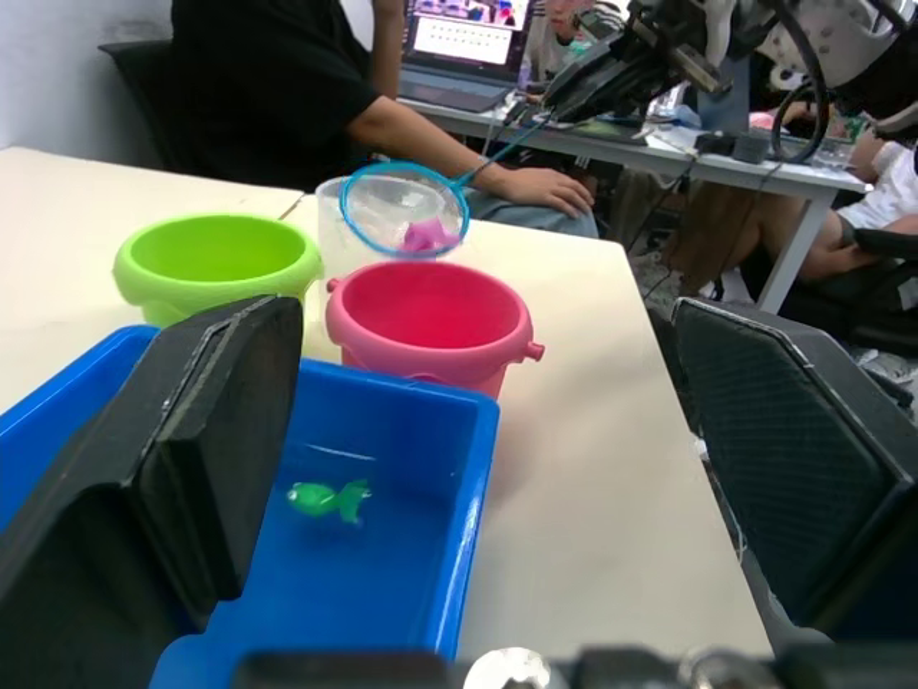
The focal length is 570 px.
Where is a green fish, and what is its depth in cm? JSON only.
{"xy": [313, 498], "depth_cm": 26.8}
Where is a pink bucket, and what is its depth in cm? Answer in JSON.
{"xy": [448, 323], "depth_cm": 36.9}
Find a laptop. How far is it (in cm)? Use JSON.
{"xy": [464, 46], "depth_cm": 134.9}
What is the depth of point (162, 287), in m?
0.303
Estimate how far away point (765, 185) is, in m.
1.131
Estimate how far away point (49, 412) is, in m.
0.240
